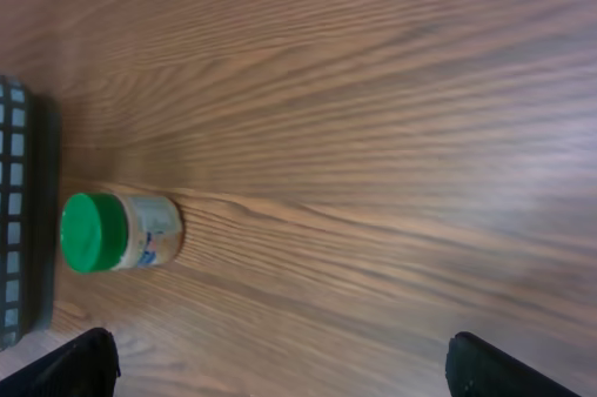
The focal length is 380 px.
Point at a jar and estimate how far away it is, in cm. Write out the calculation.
Location: (121, 229)
Endpoints: (121, 195), (121, 268)
Span in pixels = 268 - 195 = 73 px
Actual span ≈ 6.1 cm
Depth = focal length × actual span / span in pixels = 380 × 6.1 / 73 = 31.8 cm
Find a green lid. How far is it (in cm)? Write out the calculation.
Location: (93, 219)
Endpoints: (94, 194), (94, 270)
Span in pixels = 270 - 194 = 76 px
Actual span ≈ 6.1 cm
Depth = focal length × actual span / span in pixels = 380 × 6.1 / 76 = 30.5 cm
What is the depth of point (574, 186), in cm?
19.1
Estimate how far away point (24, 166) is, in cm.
47.4
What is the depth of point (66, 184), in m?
0.500
